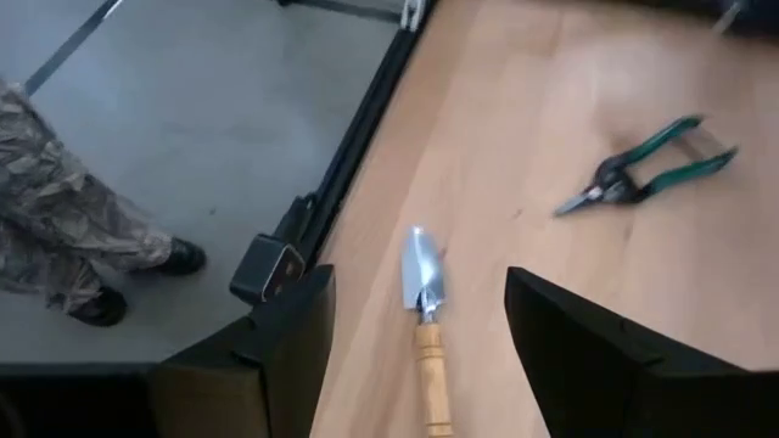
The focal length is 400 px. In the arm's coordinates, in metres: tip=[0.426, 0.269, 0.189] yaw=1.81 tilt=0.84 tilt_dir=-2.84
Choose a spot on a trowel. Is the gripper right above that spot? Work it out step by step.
Trowel: pixel (420, 263)
Spot straight below the gripper: (422, 367)
Offset right in the image ≈ 0.001 m
Offset up in the image ≈ 0.077 m
Image right, in the arm's axes = (cos(yaw), sin(yaw)) = (cos(1.81), sin(1.81)) = (-0.237, 0.972)
Image up, in the arm's axes = (-sin(yaw), cos(yaw)) = (-0.972, -0.237)
Move = offset right × image right + offset up × image up = 0.001 × (-0.237, 0.972) + 0.077 × (-0.972, -0.237) = (-0.075, -0.017) m
Goal = tip + move = (0.426, 0.269) + (-0.075, -0.017) = (0.351, 0.252) m
Length of the move = √((-0.075)² + (-0.017)²) = 0.077 m
Lined up (within 0.02 m)? 0.077 ≥ 0.02, so no
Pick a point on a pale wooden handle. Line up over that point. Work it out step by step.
Pale wooden handle: pixel (429, 330)
Spot straight below the gripper: (422, 367)
Offset right in the image ≈ 0.006 m
Offset up in the image ≈ 0.025 m
Image right, in the arm's axes = (cos(yaw), sin(yaw)) = (cos(1.81), sin(1.81)) = (-0.237, 0.972)
Image up, in the arm's axes = (-sin(yaw), cos(yaw)) = (-0.972, -0.237)
Move = offset right × image right + offset up × image up = 0.006 × (-0.237, 0.972) + 0.025 × (-0.972, -0.237) = (-0.026, 0.000) m
Goal = tip + move = (0.426, 0.269) + (-0.026, 0.000) = (0.400, 0.269) m
Length of the move = √((-0.026)² + 0.000²) = 0.026 m
Lined up before the move (within 0.02 m)? 0.026 ≥ 0.02, so no
